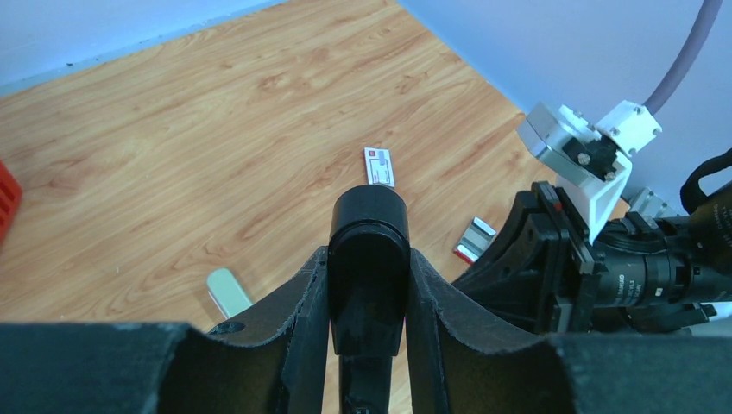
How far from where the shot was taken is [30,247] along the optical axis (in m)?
0.41

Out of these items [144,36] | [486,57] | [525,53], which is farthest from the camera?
[486,57]

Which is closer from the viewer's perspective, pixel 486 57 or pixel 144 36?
pixel 144 36

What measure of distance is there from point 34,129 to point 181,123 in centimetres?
17.0

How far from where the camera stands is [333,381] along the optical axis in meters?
0.42

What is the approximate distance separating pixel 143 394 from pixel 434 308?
6.6 centimetres

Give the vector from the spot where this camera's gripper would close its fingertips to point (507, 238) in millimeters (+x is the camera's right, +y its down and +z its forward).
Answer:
(94, 2, 107)

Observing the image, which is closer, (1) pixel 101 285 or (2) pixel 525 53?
(1) pixel 101 285

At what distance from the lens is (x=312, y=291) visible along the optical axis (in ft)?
0.32

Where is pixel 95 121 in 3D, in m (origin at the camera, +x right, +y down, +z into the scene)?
(-0.371, -0.119, 0.494)

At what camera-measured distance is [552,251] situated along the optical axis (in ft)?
0.72

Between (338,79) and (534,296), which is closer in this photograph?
(534,296)

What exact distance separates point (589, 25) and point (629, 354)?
2.408ft

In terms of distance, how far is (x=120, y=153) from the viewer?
0.48 metres

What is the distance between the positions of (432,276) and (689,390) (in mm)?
80

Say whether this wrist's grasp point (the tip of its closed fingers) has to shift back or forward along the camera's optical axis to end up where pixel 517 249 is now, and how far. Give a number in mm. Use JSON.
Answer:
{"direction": "forward", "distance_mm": 89}

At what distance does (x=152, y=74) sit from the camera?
21.61 inches

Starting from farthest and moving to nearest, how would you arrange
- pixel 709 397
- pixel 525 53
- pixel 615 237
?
1. pixel 525 53
2. pixel 615 237
3. pixel 709 397

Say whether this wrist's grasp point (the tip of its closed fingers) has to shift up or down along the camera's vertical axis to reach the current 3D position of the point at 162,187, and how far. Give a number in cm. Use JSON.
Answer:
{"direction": "up", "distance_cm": 4.7}

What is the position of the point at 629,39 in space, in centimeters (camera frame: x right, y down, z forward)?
(40.2, -26.8, 57.7)

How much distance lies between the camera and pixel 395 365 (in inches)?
17.43

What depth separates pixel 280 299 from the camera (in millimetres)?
91

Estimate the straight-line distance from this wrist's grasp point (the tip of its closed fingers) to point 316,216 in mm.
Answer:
365

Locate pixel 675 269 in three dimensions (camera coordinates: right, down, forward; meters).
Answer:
(0.182, 0.036, 0.222)

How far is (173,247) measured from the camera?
44.3cm

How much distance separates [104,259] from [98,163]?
132 millimetres

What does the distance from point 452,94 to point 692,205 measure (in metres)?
0.51
